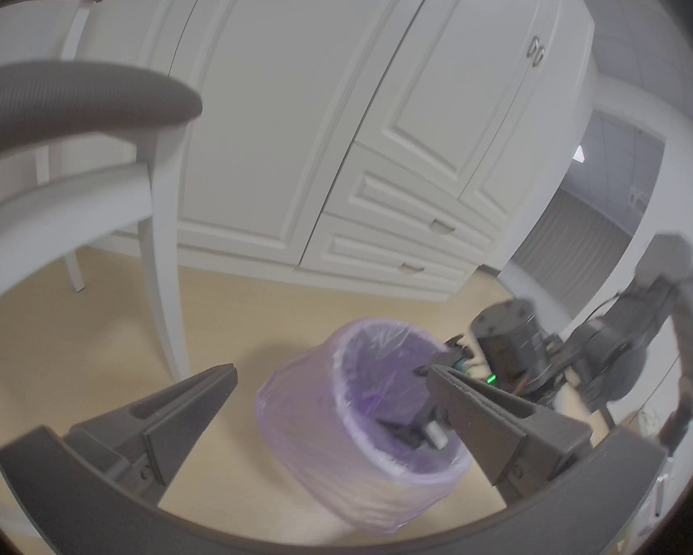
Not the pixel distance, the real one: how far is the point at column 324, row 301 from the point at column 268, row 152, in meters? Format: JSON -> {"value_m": 0.455}
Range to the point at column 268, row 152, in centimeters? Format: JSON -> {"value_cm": 37.3}
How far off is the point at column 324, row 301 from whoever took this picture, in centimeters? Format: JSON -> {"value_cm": 67.0}
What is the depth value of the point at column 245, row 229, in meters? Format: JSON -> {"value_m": 0.475}
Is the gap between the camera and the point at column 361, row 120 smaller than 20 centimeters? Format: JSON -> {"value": false}
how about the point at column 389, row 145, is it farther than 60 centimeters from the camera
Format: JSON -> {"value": false}
